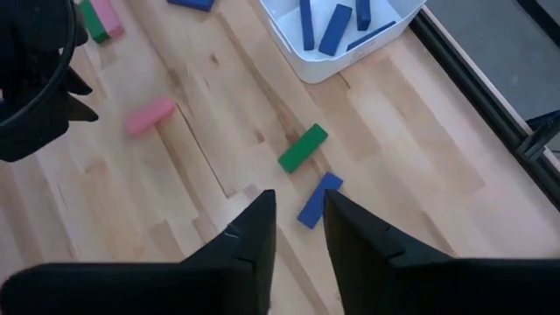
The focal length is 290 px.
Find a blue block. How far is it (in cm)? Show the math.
Position in the image: (311, 218)
Endpoints: (304, 224), (335, 176)
Apparent size = √((335 - 304)² + (224 - 176)²) = 57 px
Real size ≈ 7.5 cm
Distance = focal length · real size / apparent size = 290 · 7.5 / 57 = 38.2 cm
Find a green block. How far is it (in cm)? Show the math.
Position in the image: (316, 135)
Endpoints: (283, 167), (322, 129)
Apparent size = √((322 - 283)² + (167 - 129)²) = 54 px
Real size ≈ 7.3 cm
Distance = focal length · real size / apparent size = 290 · 7.3 / 54 = 39.2 cm
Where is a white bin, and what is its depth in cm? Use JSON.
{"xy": [316, 66], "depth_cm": 35.4}
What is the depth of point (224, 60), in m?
0.435
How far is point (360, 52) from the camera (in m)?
0.383
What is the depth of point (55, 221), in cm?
40.3
